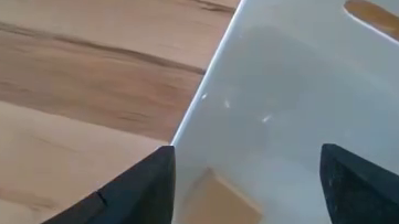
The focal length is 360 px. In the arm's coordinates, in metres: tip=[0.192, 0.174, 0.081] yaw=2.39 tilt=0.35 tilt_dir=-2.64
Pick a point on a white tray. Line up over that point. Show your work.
White tray: at (388, 119)
Going straight down, the gripper lands at: (218, 126)
Gap right in the picture ≈ 0.105 m
Gap up in the picture ≈ 0.002 m
Picture right, in the arm's axes = (cos(yaw), sin(yaw)) = (cos(2.39), sin(2.39)) = (-0.731, 0.683)
Picture up, in the arm's axes = (-sin(yaw), cos(yaw)) = (-0.683, -0.731)
Move = gap right × picture right + gap up × picture up = 0.105 × (-0.731, 0.683) + 0.002 × (-0.683, -0.731) = (-0.078, 0.070) m
Goal = tip + move = (0.192, 0.174) + (-0.078, 0.070) = (0.114, 0.244) m
Distance to move = √((-0.078)² + 0.070²) = 0.105 m
Lined up already (within 0.02 m)? 0.105 ≥ 0.02, so no
